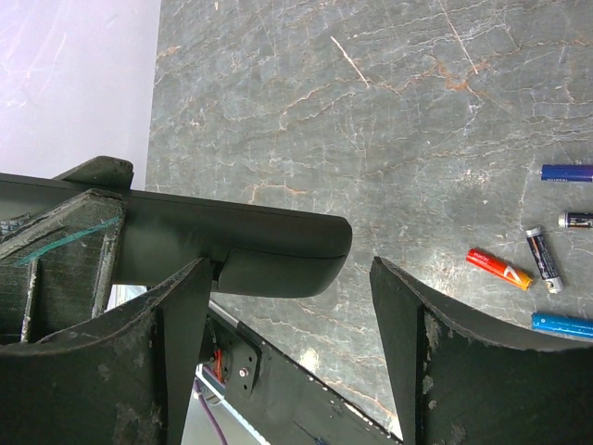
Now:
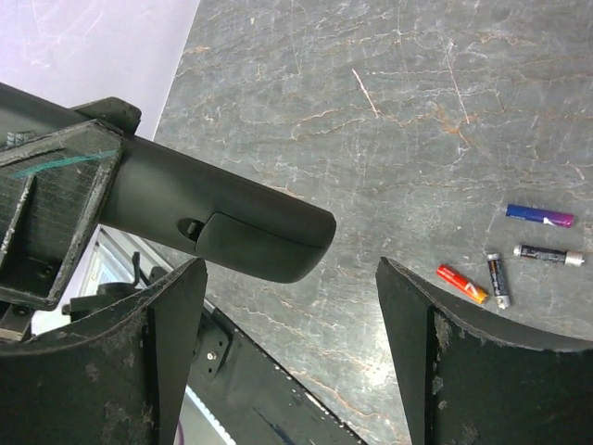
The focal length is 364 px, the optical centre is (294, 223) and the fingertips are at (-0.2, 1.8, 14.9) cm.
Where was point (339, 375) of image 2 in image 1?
[377, 382]
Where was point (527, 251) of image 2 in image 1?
[576, 220]
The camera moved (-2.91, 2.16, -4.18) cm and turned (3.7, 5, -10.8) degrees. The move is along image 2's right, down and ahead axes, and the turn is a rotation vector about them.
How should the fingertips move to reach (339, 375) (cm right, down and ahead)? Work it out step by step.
In image 1: (377, 382)
Lens distortion: small
With the camera's turn undone = (377, 382) rotated by (-3.7, -5, 10.8) degrees = (313, 419)
Parallax in y = 419 − 375 = 44 px
Pixels from centre = 419 − 223 = 196 px
Depth = (focal length × move down − pixels from centre × move ahead) ÷ parallax = (364 × 2.16 − 196 × (-4.18)) ÷ 44 = (786.24 − (-819.28)) ÷ 44 = 1605.52 ÷ 44 = 36.5 cm
Right of the camera = (x − centre x) × depth ÷ focal length = (339 − 294) × 36.5 ÷ 364 = 4.5 cm
Down from the camera = (y − centre y) × depth ÷ focal length = (375 − 223) × 36.5 ÷ 364 = 15.2 cm
From the fingertips = (right, down, depth) − fingertips = (4.5, 15.2, 36.5) − (-0.2, 1.8, 14.9) = (4.7, 13.4, 21.6) cm
Would closing now pinch that exact spot? no
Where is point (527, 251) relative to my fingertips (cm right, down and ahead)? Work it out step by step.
In image 1: (576, 220)
Lens distortion: small
With the camera's turn undone = (576, 220) rotated by (-3.7, -5, 10.8) degrees = (524, 290)
Parallax in y = 290 − 251 = 39 px
Pixels from centre = 290 − 223 = 67 px
Depth = (focal length × move down − pixels from centre × move ahead) ÷ parallax = (364 × 2.16 − 67 × (-4.18)) ÷ 39 = (786.24 − (-280.06)) ÷ 39 = 1066.3 ÷ 39 = 27.3 cm
Right of the camera ≈ 17.7 cm
Down from the camera ≈ 2.2 cm
From the fingertips = (right, down, depth) − fingertips = (17.7, 2.2, 27.3) − (-0.2, 1.8, 14.9) = (17.9, 0.4, 12.4) cm
Would closing now pinch that exact spot? no
